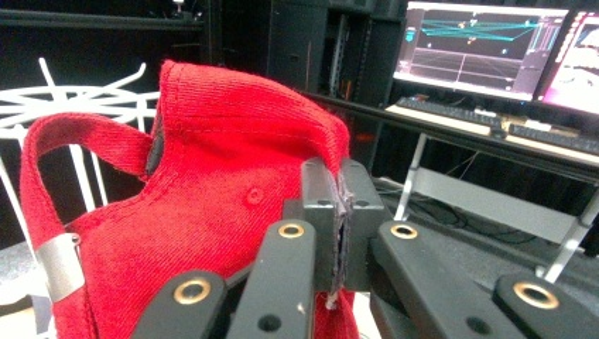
Prompt: Which lies at the greater depth: the spot at pixel column 482, row 277 or the spot at pixel column 510, row 88?
Response: the spot at pixel column 482, row 277

Prompt: Tell me the distance between the keyboard at column 449, row 113 and the spot at pixel column 153, row 41.
Response: around 1.28 m

Prompt: camera to the keyboard at column 449, row 113 distance pls
Response: around 1.32 m

Prompt: need distance the spot at pixel column 389, row 170 to the spot at pixel column 312, row 34
Response: around 1.16 m

Prompt: Does the spot at pixel column 153, row 41 fall at a range of less than 1 m from the camera?
Response: no

Prompt: How far is the spot at pixel column 201, row 100 from where the picture was taken?
Response: around 0.12 m

